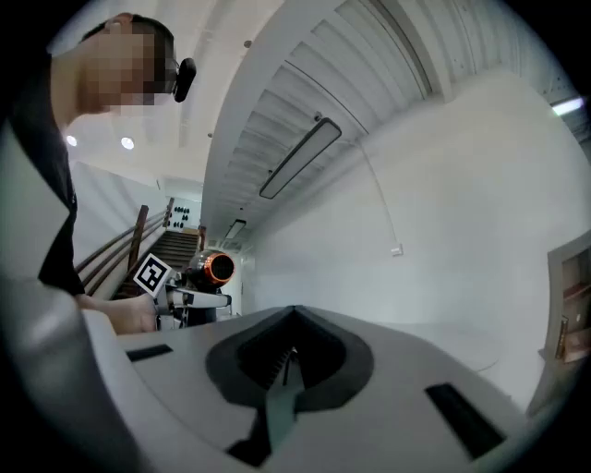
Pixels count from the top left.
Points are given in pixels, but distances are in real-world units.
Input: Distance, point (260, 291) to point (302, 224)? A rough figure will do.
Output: about 67 inches
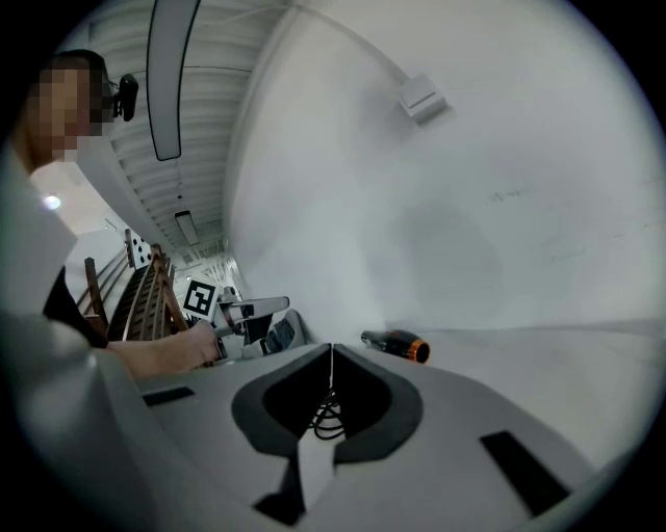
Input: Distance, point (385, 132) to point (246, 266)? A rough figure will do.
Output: about 81 inches
